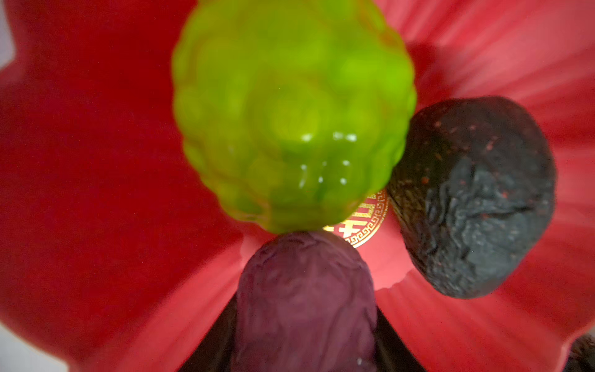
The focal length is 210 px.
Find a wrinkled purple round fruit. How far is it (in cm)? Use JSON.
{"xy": [472, 186], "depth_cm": 7.3}
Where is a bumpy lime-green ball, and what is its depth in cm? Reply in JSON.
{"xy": [294, 97], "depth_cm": 4.9}
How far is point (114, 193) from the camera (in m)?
0.079
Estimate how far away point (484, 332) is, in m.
0.119
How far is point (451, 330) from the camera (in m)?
0.126
